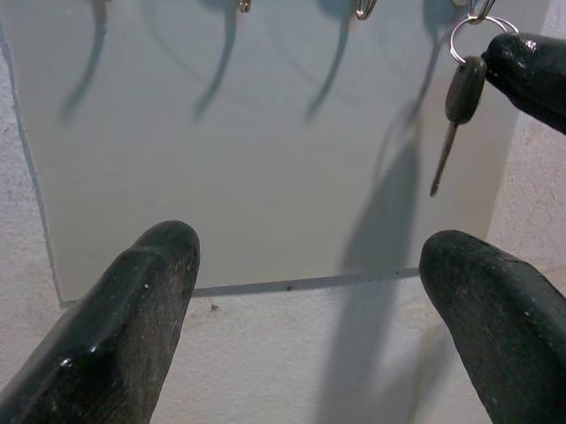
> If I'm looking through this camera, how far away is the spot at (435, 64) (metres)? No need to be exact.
0.22 metres
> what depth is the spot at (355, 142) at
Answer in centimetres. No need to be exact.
22 centimetres
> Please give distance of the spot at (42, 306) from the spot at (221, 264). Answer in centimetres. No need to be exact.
11 centimetres
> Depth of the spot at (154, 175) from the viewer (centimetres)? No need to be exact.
20 centimetres
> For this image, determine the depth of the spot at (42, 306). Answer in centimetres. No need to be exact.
21 centimetres
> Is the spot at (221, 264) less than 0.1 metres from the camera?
No
